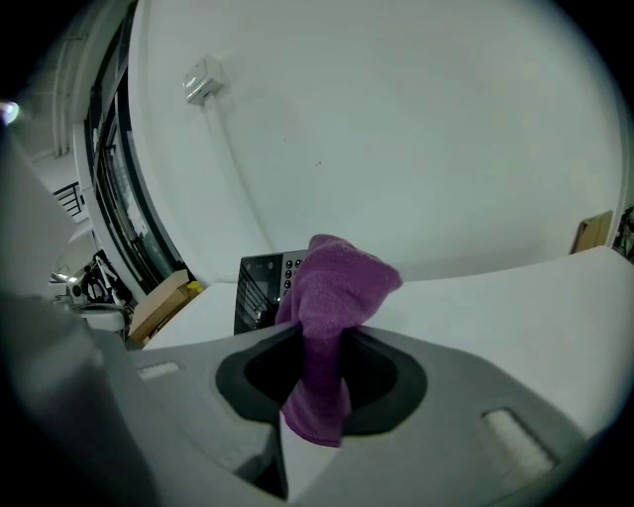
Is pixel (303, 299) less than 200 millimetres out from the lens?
Yes
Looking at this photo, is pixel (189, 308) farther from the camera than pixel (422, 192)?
Yes
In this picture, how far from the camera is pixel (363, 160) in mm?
220
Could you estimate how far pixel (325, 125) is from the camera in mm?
203
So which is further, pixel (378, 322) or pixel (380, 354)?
pixel (378, 322)
